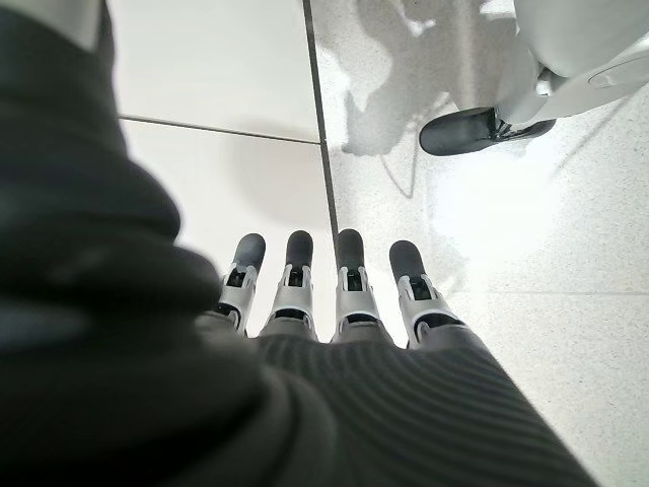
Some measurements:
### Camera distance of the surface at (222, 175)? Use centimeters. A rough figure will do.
Approx. 28 cm.

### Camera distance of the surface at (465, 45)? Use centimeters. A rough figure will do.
Approx. 44 cm.

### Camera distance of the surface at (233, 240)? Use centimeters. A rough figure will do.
Approx. 29 cm.

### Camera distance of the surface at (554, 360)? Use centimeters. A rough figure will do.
Approx. 48 cm.

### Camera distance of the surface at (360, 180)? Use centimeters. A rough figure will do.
Approx. 54 cm.

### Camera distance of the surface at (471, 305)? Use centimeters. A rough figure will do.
Approx. 51 cm.

